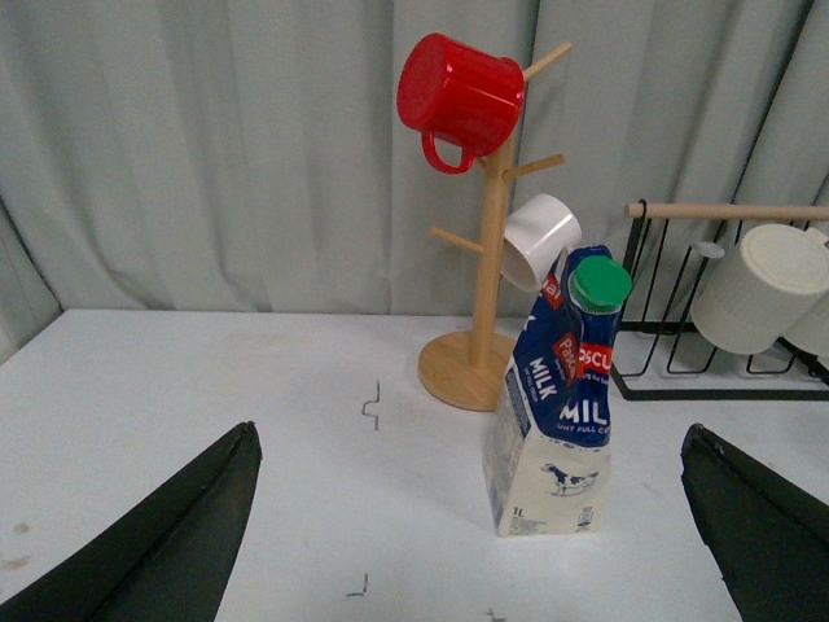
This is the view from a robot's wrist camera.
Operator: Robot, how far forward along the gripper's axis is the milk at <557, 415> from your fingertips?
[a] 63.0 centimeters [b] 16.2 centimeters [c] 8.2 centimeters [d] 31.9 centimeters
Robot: [b] 16.2 centimeters
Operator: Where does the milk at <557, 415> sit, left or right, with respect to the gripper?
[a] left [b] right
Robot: [b] right
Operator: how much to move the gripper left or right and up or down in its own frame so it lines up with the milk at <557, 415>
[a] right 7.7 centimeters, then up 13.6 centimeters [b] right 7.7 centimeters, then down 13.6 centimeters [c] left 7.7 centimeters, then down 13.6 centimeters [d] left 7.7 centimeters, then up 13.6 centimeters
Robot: [b] right 7.7 centimeters, then down 13.6 centimeters
